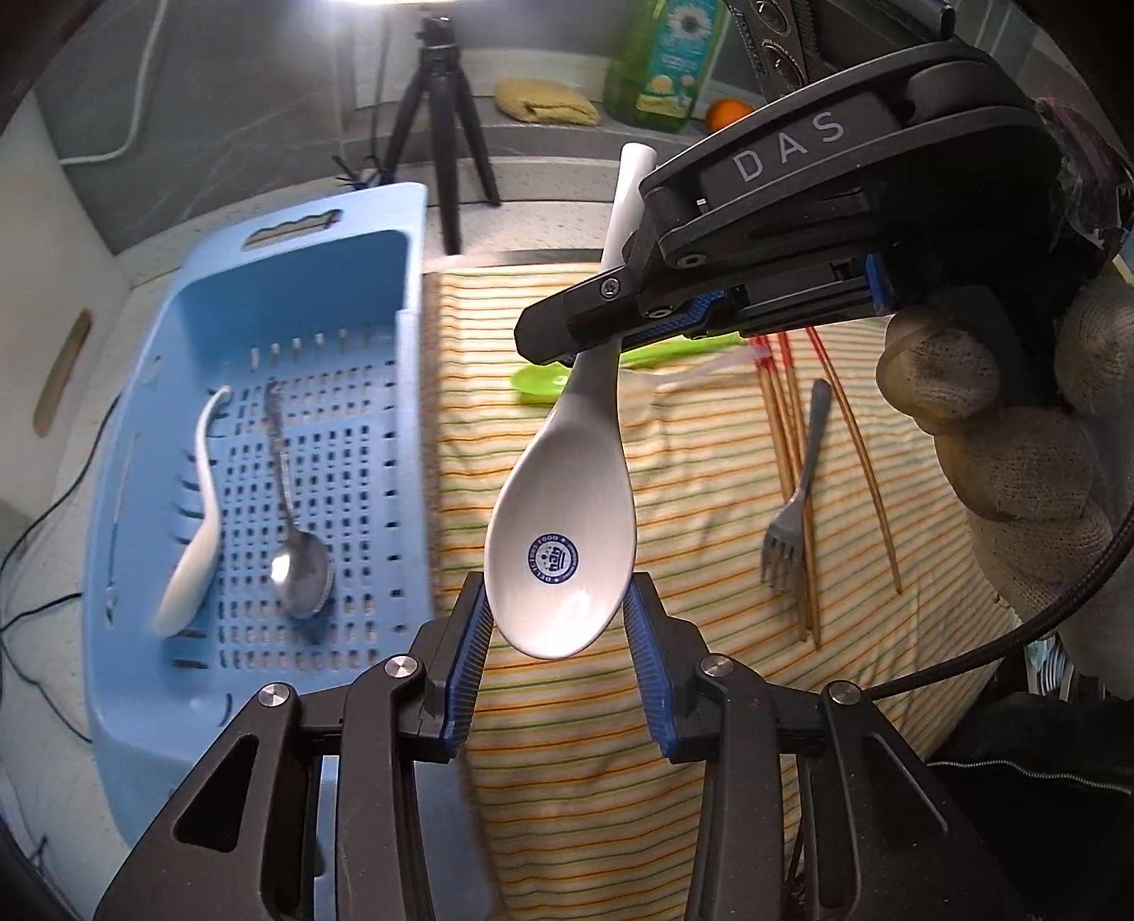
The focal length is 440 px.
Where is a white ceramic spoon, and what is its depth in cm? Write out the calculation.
Pixel: (559, 524)
Endpoints: (498, 496), (633, 502)
Apparent size = sqrt((633 - 498)^2 + (502 - 496)^2) = 135 px
Actual size: about 3.7 cm
Distance = focal length * actual size / apparent size = 440 * 3.7 / 135 = 12.1 cm
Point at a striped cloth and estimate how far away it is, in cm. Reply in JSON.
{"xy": [567, 779], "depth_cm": 15.0}
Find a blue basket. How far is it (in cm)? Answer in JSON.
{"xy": [397, 234], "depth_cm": 20.9}
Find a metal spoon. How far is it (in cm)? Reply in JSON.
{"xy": [298, 559], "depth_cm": 18.6}
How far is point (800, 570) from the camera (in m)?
0.206
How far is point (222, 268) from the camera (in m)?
0.189
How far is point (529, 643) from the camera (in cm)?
10.5
